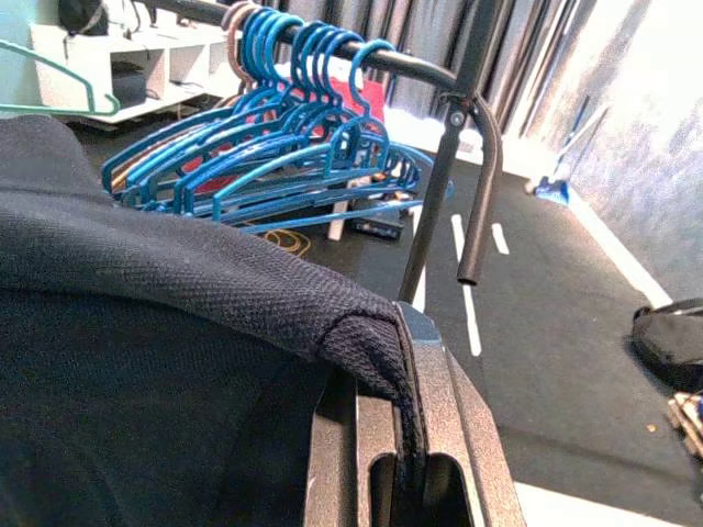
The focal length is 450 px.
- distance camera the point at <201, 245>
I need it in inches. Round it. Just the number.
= 4
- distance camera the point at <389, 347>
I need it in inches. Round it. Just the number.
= 3
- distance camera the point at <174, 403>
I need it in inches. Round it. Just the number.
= 4
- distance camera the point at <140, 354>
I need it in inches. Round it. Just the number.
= 4
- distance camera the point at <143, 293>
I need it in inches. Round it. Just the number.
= 3
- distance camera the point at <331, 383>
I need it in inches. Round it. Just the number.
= 3
